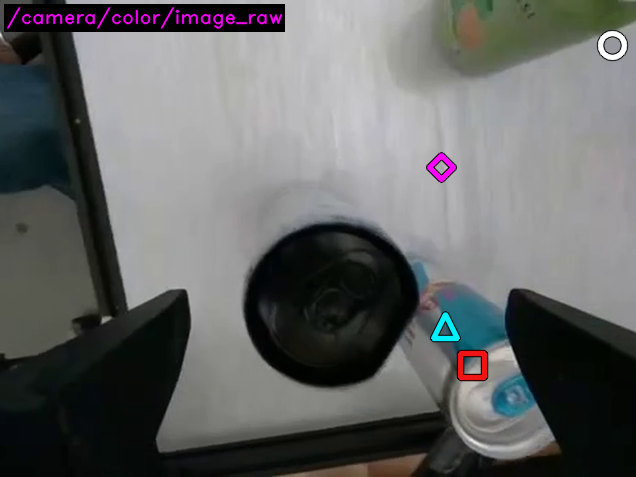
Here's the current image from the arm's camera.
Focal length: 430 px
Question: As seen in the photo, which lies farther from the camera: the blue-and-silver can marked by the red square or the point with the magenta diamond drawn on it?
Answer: The point with the magenta diamond drawn on it.

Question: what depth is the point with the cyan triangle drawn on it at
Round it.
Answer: About 20 cm.

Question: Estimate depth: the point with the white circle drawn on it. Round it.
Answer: About 29 cm.

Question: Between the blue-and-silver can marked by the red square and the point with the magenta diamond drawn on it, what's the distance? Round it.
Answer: About 16 cm.

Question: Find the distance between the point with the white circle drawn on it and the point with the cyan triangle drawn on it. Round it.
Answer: About 23 cm.

